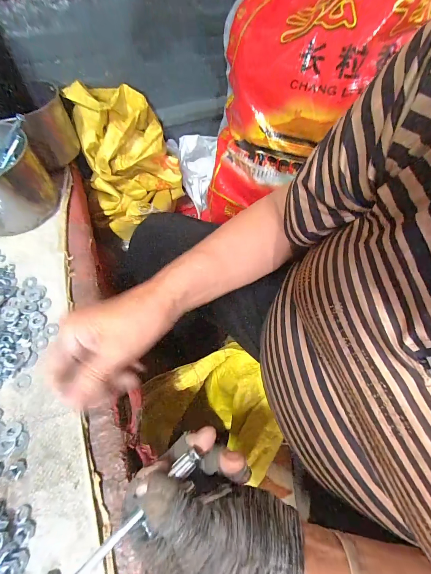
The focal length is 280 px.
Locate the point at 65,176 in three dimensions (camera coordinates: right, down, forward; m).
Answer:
(-0.249, -0.183, 0.458)

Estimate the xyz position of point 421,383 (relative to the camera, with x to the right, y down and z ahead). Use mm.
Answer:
(134, 63, 179)

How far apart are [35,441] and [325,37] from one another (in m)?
0.576

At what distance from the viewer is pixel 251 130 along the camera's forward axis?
0.449m

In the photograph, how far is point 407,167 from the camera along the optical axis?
0.588 ft

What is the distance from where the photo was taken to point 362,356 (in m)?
0.202

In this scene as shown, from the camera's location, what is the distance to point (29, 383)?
0.997ft

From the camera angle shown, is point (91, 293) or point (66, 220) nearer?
point (91, 293)

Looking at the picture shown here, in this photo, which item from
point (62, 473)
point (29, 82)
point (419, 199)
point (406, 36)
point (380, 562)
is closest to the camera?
point (419, 199)

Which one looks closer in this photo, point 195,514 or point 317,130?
point 195,514

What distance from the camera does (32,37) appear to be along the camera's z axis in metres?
0.416

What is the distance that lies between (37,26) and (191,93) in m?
0.293

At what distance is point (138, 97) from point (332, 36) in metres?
0.319

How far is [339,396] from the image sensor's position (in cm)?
23.8

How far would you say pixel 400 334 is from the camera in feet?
0.607

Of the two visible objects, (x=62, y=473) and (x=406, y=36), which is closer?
(x=62, y=473)

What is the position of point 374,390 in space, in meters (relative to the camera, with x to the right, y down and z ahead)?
(0.113, 0.073, 0.195)

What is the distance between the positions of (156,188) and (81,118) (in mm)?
172

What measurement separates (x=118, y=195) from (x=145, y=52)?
0.862 ft

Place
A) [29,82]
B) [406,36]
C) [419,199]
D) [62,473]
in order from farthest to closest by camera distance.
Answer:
[29,82] > [406,36] > [62,473] > [419,199]

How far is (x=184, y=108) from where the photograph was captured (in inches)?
23.50

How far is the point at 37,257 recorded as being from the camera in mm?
388

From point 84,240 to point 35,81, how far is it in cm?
28.0
